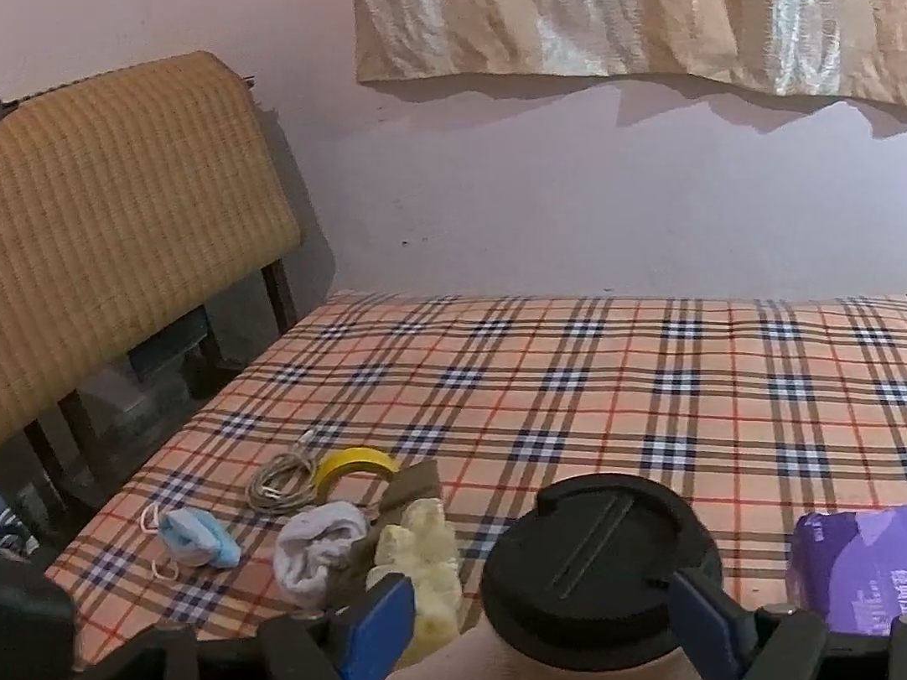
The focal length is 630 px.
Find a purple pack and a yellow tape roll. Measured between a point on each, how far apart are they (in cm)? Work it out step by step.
Purple pack: pixel (862, 569), depth ≈ 24.4 cm
Yellow tape roll: pixel (355, 459), depth ≈ 39.3 cm
Offset in the image plane ≈ 26.5 cm
Depth offset = 39.3 - 24.4 = 14.9 cm
Straight-line distance = sqrt(offset in the image plane^2 + depth offset^2) = sqrt(26.5^2 + 14.9^2) = 30.4 cm
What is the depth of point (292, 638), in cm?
8.5
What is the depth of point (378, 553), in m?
0.311
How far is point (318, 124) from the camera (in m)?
1.110
